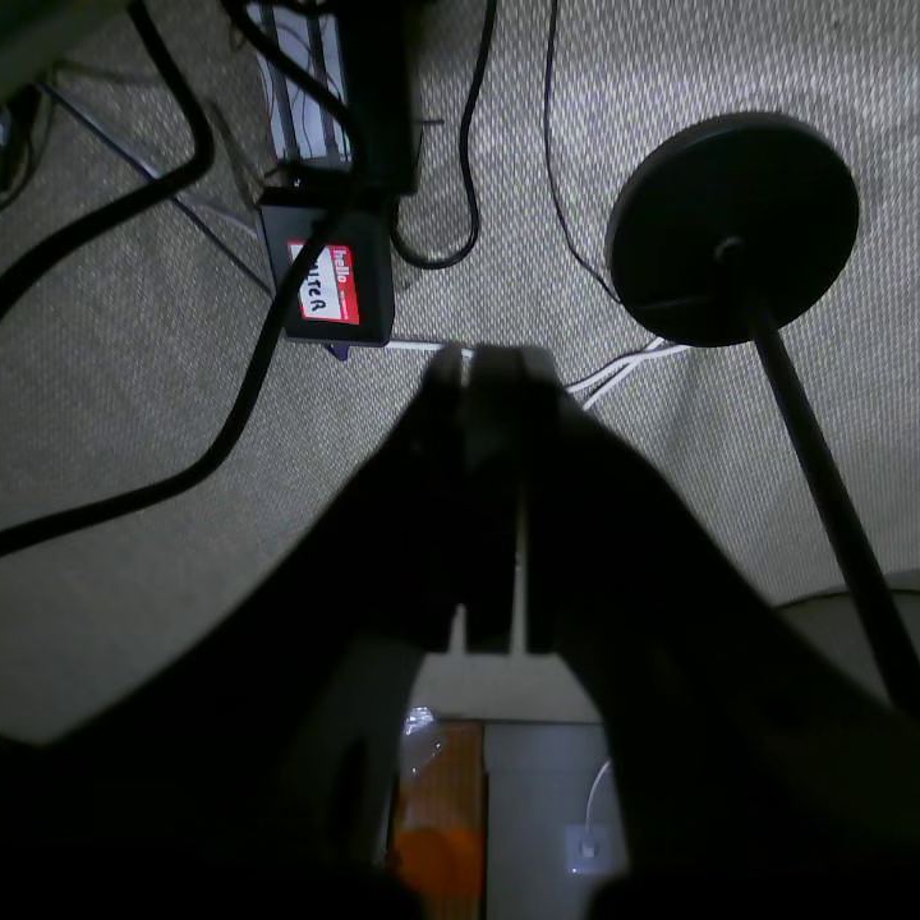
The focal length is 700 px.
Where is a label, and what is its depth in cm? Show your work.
Position in the image: (329, 304)
Edge pixels: (329, 244), (329, 321)
Span in pixels = 321 - 244 = 77 px
Actual span ≈ 6.8 cm
Distance from the camera = focal length × actual span / span in pixels = 700 × 6.8 / 77 = 61.8 cm
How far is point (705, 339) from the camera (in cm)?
70.2
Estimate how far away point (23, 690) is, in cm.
144.7
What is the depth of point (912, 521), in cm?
98.0
